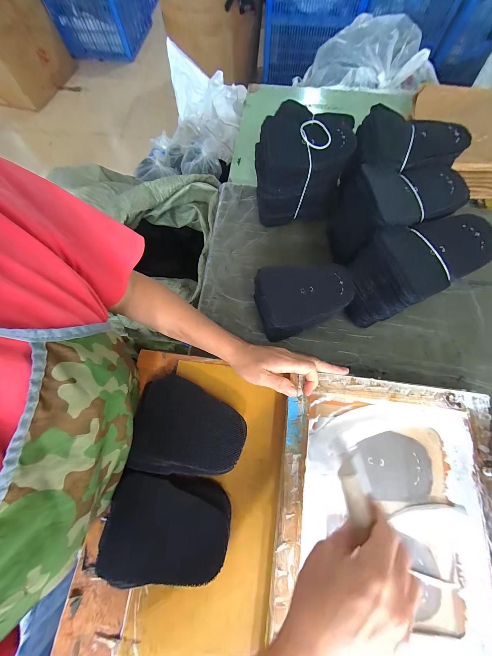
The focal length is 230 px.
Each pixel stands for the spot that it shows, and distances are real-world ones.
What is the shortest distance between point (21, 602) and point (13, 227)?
253 mm

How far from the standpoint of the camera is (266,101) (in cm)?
73.4

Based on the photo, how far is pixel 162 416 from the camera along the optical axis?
1.055 ft

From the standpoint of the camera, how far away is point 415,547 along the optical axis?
287 mm

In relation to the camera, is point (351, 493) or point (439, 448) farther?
point (439, 448)

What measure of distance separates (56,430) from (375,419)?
36.7 centimetres

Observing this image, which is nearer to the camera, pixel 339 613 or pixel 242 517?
pixel 339 613

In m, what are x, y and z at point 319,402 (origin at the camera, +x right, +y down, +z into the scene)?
(0.111, 0.112, 0.344)

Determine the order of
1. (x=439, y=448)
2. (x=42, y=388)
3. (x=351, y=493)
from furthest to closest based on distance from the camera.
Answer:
(x=439, y=448) → (x=351, y=493) → (x=42, y=388)

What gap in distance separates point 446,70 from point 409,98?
1.784 metres

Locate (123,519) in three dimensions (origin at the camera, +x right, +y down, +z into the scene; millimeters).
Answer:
(-150, 236, 282)

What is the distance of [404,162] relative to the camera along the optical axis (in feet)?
1.173

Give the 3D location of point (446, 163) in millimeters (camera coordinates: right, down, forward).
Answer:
(311, -255, 355)

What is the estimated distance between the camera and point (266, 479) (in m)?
0.315

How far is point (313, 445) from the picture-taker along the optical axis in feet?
1.057

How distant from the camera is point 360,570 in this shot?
184 millimetres

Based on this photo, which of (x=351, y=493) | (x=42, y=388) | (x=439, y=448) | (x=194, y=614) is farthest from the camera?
(x=439, y=448)

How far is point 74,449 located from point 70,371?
62mm

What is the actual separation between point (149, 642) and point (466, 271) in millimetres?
595

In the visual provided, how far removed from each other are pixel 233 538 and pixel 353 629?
163 millimetres

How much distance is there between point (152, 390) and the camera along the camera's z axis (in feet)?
1.098

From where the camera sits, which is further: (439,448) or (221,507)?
(439,448)

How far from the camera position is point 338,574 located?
0.186 meters
